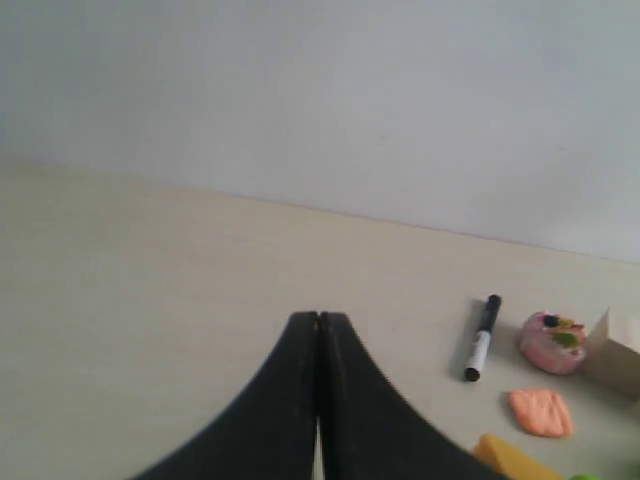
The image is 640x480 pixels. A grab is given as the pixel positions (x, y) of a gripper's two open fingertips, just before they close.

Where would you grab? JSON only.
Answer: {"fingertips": [[529, 312], [578, 375]]}

